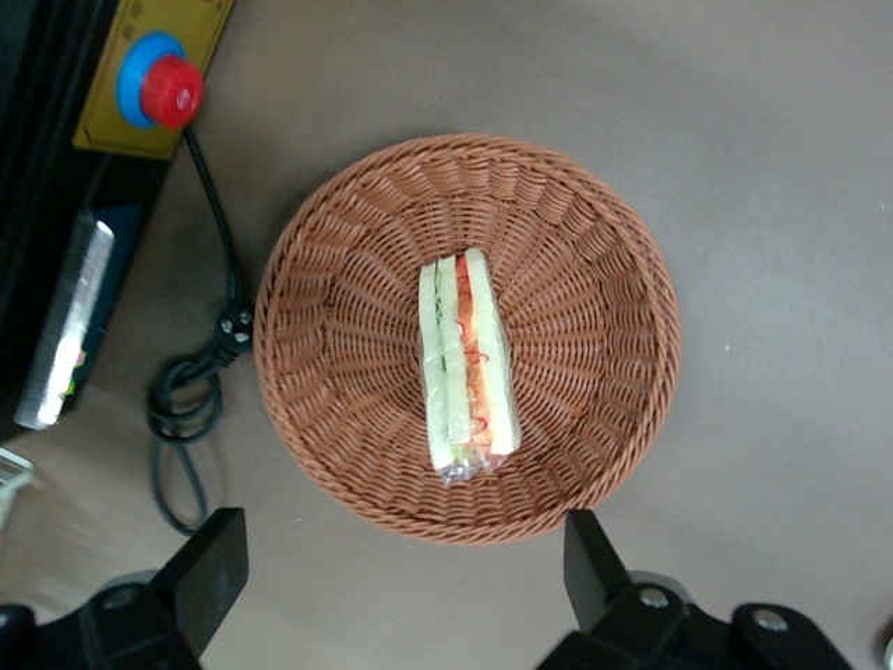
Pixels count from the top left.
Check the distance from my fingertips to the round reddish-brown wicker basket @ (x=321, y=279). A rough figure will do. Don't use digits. two hundred seventy millimetres
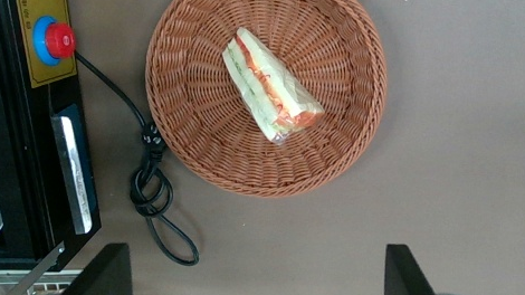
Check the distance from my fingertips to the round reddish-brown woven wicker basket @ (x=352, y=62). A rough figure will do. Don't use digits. four hundred ten millimetres
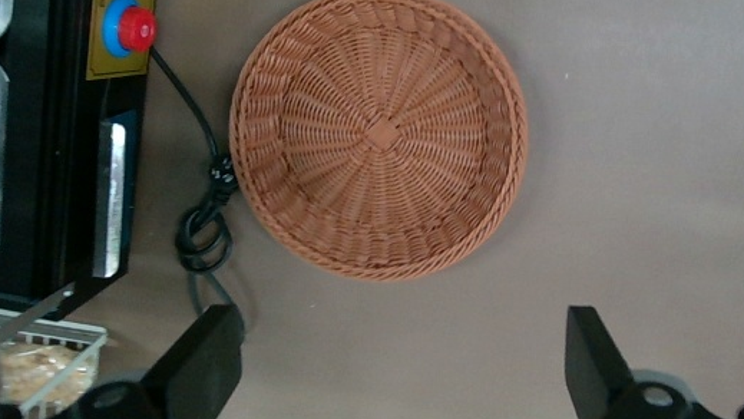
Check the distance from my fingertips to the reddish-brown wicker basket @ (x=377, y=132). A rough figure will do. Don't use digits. four hundred twenty-six millimetres
